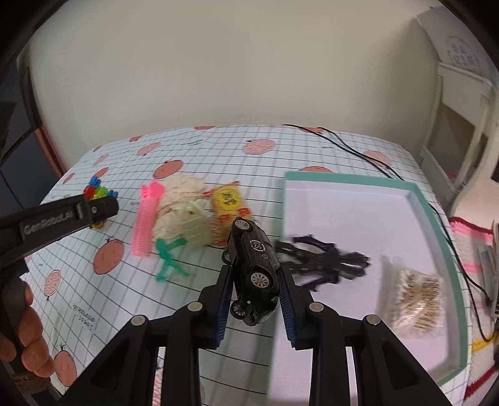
camera to the black toy car at (255, 268) distance pls
=> That's 100 millimeters.
Tell me which of the yellow snack packet at (227, 202) and the black spider toy at (324, 260) sits nearer to the lens.
=> Going with the black spider toy.
Work out which of the pink comb at (143, 224) and the block toy at (96, 190) is closer to the camera.
=> The block toy is closer to the camera.
For a two-finger grasp, how wide is the black toy car at (255, 268)?
=> I'd say 26 millimeters.
